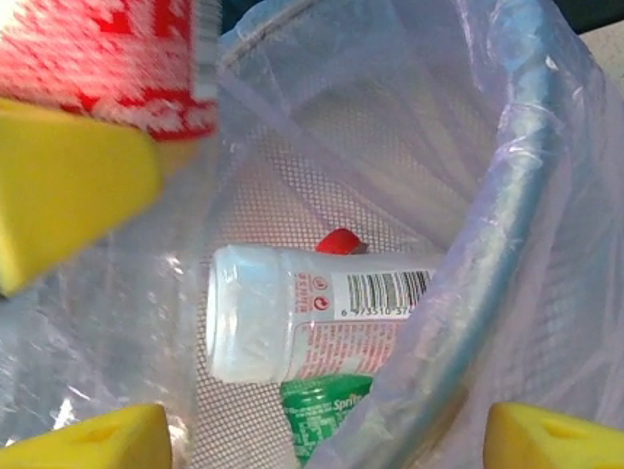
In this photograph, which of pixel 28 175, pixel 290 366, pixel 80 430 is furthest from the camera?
pixel 290 366

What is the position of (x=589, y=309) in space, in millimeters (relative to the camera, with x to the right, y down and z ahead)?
(55, 15, 112)

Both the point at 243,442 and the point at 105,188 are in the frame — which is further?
the point at 243,442

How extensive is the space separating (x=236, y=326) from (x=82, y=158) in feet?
0.384

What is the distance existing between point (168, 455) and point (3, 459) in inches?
1.08

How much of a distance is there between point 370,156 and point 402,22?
9.0 centimetres

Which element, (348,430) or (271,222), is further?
(271,222)

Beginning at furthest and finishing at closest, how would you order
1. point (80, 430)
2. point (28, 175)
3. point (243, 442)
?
point (243, 442) > point (28, 175) > point (80, 430)

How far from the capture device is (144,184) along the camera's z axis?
0.124 meters

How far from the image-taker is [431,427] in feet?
0.287

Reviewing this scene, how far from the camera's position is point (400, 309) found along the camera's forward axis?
22.4cm

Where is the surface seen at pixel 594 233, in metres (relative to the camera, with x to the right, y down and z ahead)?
(0.055, 0.000, 0.110)

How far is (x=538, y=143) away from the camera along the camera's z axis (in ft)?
0.330

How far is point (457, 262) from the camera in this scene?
95 millimetres

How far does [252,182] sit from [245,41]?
7.9cm

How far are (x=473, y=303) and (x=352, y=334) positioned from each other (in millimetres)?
135

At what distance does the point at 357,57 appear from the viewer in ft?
0.818

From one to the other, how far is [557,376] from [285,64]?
20.7 cm

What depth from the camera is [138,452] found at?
0.262 ft

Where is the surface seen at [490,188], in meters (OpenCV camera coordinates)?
(0.032, -0.008, 0.100)

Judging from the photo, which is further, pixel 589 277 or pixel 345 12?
pixel 345 12

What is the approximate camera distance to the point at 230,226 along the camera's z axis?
326 mm

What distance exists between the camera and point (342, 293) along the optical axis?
0.224 meters
